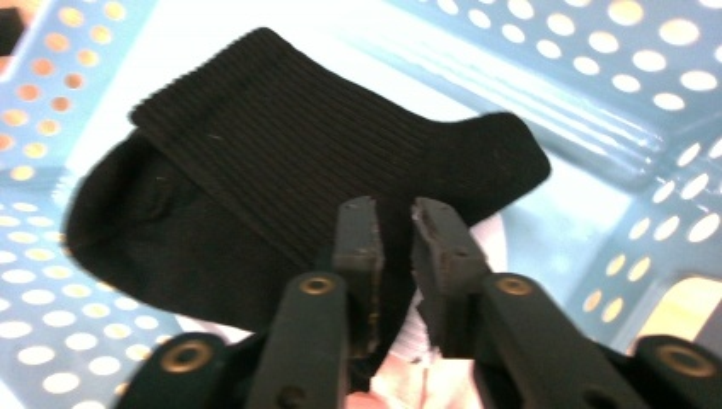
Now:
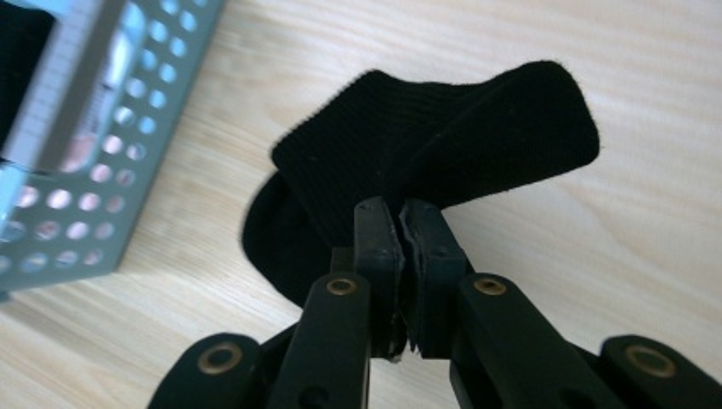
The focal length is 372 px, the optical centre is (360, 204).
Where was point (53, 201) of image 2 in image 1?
out of view
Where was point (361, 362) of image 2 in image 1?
on the gripper
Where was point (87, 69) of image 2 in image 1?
out of view
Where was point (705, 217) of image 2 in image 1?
out of view
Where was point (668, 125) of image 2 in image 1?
out of view
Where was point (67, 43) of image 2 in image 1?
out of view
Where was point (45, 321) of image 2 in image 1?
out of view
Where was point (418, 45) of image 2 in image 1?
out of view
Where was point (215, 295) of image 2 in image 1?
out of view
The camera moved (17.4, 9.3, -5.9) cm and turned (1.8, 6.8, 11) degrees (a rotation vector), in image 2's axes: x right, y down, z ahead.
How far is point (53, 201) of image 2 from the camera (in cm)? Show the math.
Same point in image 1: out of view, so can't triangulate
Depth by eye ≈ 16.0 cm
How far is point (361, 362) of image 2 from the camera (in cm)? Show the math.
Same point in image 1: it moves with the camera, so can't triangulate
Depth by eye ≈ 5.3 cm
